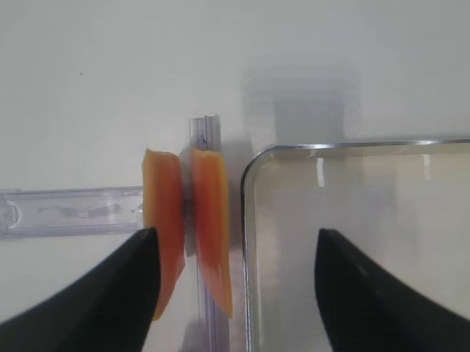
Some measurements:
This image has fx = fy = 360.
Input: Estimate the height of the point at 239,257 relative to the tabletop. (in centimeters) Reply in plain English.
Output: Measured up from the tabletop, the point at 239,257 is at 0.0 cm.
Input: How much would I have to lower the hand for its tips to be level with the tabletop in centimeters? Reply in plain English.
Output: To bring its tips level with the tabletop, the hand must descend 15.1 cm.
